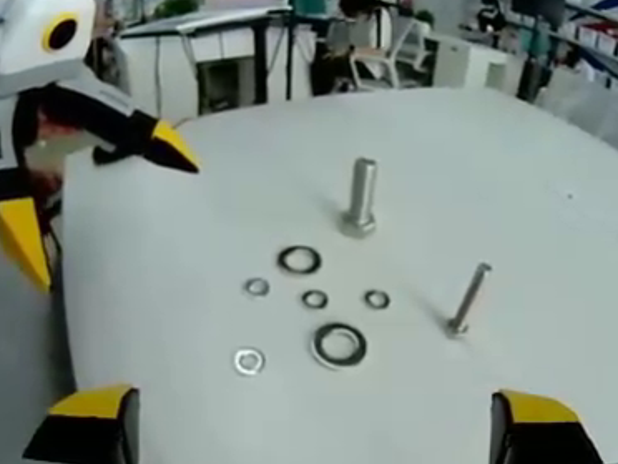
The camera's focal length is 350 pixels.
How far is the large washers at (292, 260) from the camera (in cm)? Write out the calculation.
Physical size ~ 3.6 cm
Edges: (276, 260), (321, 260)
Size in the image = 321 - 276 = 45 px
Depth = focal length * physical size / size in the image = 350 * 3.6 / 45 = 28.0 cm
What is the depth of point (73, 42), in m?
0.166
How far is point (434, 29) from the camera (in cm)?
346.0
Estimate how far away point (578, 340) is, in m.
0.209
